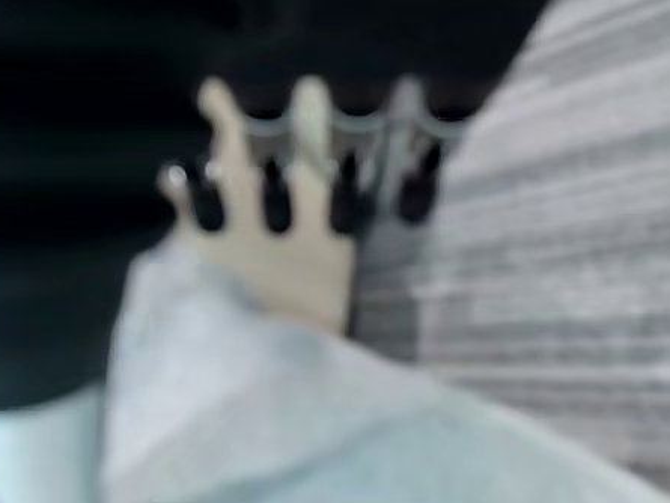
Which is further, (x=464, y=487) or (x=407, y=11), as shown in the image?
(x=464, y=487)

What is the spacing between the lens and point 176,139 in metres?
0.07

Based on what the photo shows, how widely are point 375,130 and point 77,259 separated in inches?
3.23

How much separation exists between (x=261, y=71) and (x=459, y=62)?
3.2 cm

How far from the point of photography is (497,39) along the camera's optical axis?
79 mm

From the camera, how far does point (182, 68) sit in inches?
2.42

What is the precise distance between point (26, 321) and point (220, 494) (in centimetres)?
10.4

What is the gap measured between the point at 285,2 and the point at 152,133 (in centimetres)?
2.4

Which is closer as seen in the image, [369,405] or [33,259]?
[33,259]

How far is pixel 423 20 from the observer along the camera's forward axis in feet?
0.24

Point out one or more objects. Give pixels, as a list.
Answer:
- cloth (387,499)

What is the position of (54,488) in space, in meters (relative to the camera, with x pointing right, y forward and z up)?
(-0.065, 0.103, -0.055)

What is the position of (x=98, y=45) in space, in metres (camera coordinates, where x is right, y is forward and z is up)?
(-0.026, 0.054, 0.022)

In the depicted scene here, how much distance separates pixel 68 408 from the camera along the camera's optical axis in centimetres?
9.8

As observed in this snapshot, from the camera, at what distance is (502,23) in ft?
0.25

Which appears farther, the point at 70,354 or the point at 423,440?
the point at 423,440

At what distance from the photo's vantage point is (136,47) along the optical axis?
0.06 metres

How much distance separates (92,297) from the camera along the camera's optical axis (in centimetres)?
7.2
